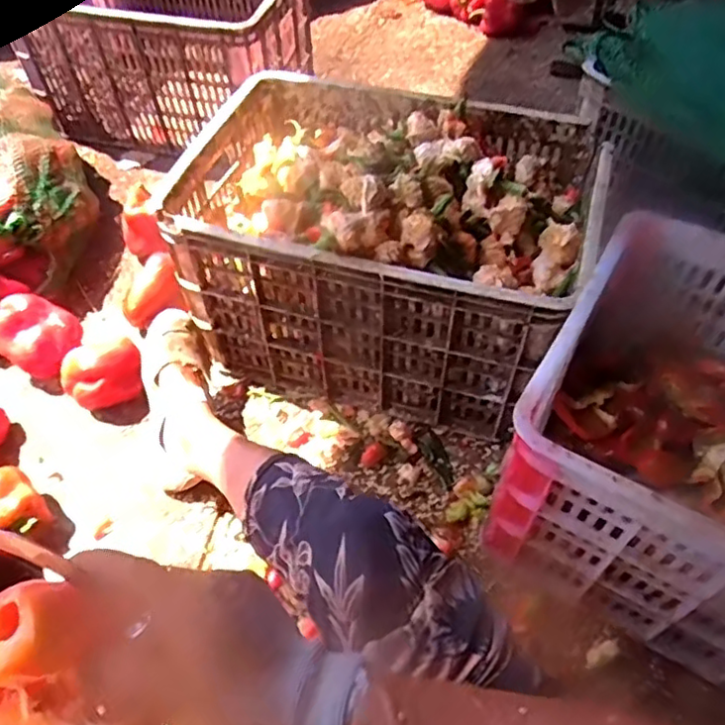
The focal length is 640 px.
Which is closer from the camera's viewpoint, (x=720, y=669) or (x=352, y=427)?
(x=720, y=669)

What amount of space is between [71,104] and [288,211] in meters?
0.752

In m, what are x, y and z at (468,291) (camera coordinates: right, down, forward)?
(0.112, -0.075, 0.671)

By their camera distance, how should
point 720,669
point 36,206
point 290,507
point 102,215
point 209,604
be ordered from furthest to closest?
1. point 102,215
2. point 36,206
3. point 720,669
4. point 290,507
5. point 209,604

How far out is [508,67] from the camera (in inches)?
58.18

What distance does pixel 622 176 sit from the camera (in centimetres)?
106.3

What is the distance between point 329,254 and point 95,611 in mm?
455

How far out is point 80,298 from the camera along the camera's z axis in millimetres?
1065

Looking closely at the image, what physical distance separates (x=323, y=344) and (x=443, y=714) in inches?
22.45

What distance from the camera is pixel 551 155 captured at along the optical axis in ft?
2.984

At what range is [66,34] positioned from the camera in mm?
1153

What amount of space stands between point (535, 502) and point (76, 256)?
2.815 ft

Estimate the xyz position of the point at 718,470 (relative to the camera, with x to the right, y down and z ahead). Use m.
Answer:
(0.374, 0.114, 0.669)

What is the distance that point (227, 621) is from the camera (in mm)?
312

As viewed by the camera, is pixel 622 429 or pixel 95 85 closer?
pixel 622 429

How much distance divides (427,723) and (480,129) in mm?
785

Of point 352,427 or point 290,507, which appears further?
point 352,427

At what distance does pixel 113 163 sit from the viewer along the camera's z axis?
129.6 centimetres

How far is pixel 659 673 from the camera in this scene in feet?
2.343

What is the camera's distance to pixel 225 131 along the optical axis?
89.3 centimetres

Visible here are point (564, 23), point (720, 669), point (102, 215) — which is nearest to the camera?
point (720, 669)

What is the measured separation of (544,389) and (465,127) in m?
0.420

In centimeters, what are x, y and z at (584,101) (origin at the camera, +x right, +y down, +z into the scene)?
(35.1, -41.3, 100.8)
